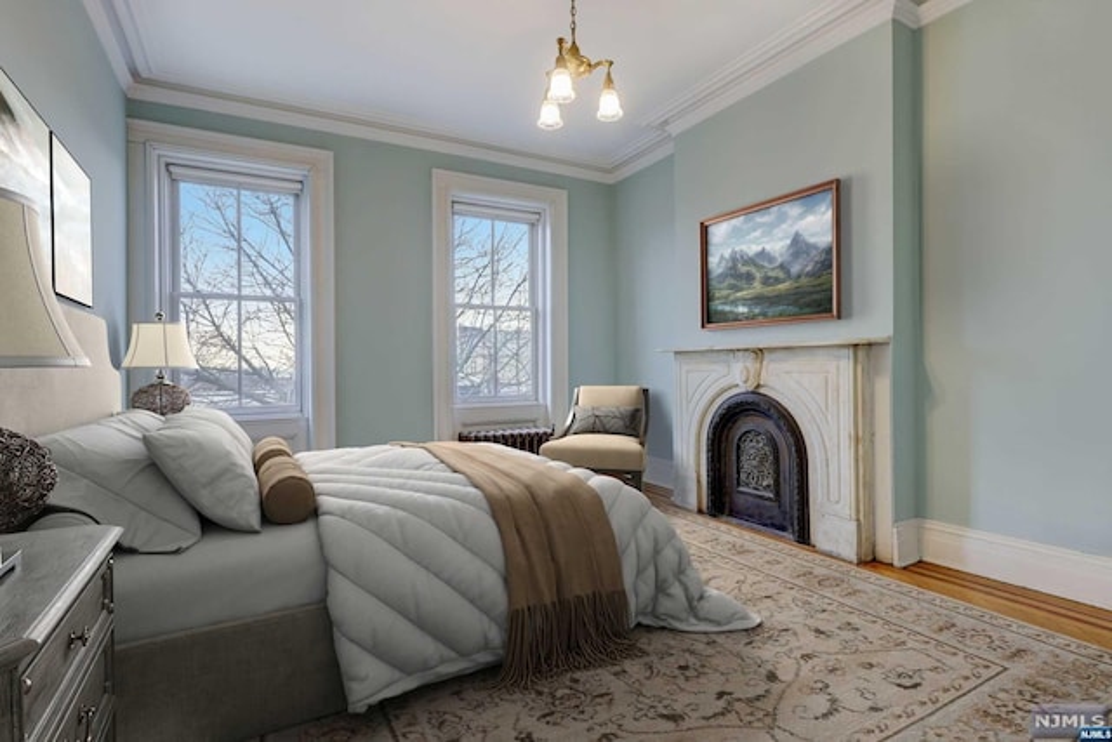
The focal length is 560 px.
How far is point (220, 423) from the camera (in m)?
2.29
